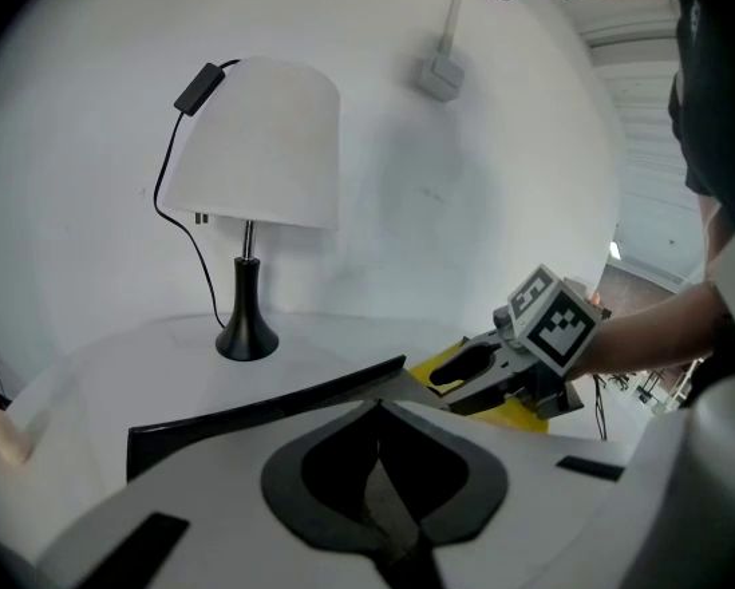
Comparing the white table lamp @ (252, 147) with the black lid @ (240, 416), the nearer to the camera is the black lid.
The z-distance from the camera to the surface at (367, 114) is 323 millimeters.
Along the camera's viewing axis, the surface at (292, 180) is 165 millimeters out.
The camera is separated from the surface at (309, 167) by 178 millimeters.
